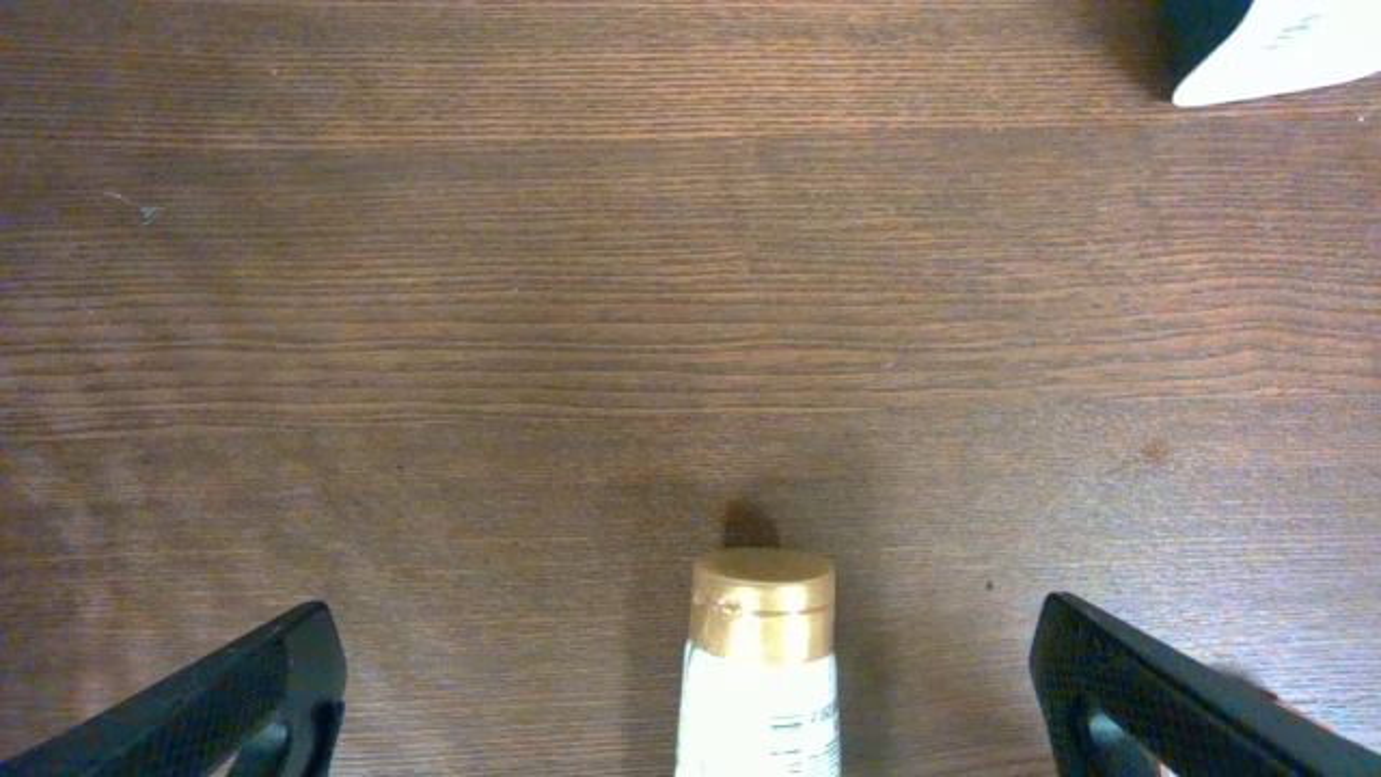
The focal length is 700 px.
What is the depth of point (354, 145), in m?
0.26
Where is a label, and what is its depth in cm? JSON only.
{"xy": [760, 711], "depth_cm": 21.4}
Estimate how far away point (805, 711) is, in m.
0.22
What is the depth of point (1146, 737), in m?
0.07
